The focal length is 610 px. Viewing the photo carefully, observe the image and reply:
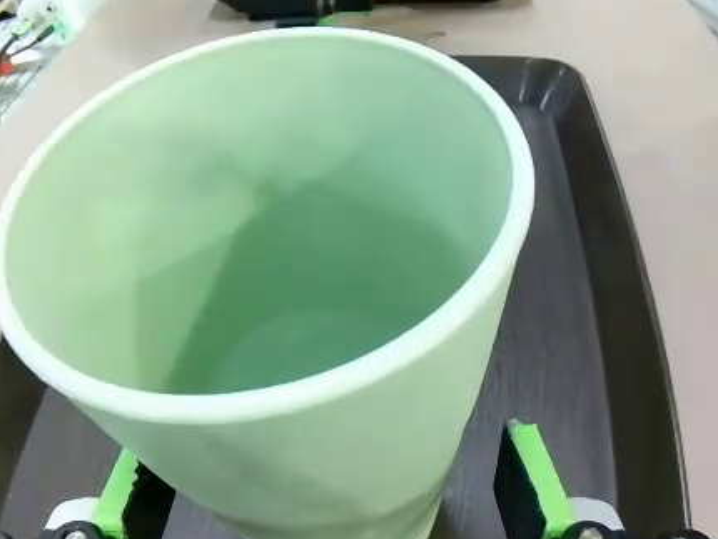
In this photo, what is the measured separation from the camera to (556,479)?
0.111 metres

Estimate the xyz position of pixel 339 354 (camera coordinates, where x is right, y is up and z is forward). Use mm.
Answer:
(-5, -22, 159)

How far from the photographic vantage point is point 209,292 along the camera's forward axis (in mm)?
139

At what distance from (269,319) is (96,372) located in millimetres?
56

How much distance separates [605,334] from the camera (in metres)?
0.248

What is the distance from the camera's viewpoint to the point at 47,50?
0.813 meters

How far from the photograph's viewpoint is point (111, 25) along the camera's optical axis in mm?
534

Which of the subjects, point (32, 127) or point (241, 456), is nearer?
point (241, 456)

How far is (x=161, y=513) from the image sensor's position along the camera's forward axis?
0.397ft

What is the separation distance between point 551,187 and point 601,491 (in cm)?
16.7

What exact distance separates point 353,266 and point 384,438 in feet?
0.230

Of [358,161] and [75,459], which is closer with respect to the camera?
[358,161]

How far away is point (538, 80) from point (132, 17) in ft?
1.329

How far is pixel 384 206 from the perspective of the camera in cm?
13.1

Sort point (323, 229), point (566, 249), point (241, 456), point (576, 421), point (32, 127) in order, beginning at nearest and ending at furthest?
point (241, 456), point (323, 229), point (576, 421), point (566, 249), point (32, 127)

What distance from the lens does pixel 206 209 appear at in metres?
0.130

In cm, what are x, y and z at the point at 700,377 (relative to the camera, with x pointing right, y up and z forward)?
(15.0, -4.7, 23.4)

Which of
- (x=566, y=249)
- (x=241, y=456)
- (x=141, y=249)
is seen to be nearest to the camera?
(x=241, y=456)

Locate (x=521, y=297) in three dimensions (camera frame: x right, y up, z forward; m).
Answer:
(0.074, -0.013, 0.268)

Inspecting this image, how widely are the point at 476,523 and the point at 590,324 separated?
0.104 meters

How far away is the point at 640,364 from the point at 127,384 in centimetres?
19.1

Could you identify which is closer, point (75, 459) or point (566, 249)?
point (75, 459)

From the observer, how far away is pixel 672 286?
267 mm
